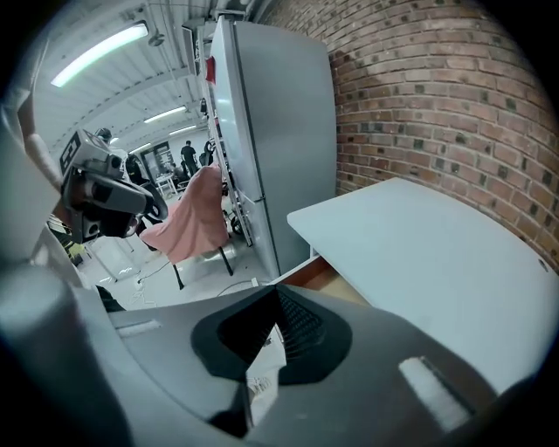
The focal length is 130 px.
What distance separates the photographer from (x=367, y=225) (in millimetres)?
255

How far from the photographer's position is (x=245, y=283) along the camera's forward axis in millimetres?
1025

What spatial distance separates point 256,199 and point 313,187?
0.334 metres

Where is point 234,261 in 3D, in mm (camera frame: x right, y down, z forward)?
(-433, 410, 1256)

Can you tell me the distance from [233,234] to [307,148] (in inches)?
54.41

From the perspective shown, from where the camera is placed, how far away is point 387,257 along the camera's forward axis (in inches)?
7.15

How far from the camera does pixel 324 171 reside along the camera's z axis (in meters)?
0.705

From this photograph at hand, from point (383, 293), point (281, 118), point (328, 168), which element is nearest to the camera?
point (383, 293)

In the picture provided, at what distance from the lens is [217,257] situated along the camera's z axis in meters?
1.320

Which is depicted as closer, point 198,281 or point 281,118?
point 281,118

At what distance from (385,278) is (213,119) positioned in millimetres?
1206

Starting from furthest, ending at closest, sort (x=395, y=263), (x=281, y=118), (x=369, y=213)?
(x=281, y=118)
(x=369, y=213)
(x=395, y=263)

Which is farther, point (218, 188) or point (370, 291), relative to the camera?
point (218, 188)

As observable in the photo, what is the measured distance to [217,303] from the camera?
0.072 meters

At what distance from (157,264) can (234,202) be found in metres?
1.365

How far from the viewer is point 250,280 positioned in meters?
1.041

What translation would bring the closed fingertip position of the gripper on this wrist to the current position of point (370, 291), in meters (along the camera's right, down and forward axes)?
(0.133, 0.043, 0.038)

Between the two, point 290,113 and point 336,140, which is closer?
point 290,113

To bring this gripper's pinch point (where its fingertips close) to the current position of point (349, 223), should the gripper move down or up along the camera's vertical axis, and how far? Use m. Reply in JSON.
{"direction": "up", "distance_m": 0.046}

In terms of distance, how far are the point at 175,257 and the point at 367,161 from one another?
4.818 feet

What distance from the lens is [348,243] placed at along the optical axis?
8.86 inches

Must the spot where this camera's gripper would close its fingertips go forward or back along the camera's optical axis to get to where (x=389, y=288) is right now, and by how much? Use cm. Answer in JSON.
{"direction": "forward", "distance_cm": 3.3}

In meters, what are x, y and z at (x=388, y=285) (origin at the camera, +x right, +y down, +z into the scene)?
(0.157, 0.092, 0.144)

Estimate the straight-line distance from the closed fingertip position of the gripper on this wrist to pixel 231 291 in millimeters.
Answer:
1083

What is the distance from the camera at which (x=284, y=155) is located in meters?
0.559

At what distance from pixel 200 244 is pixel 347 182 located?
3.659ft

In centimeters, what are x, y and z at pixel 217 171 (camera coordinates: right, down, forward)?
(-41.8, -33.8, 83.4)
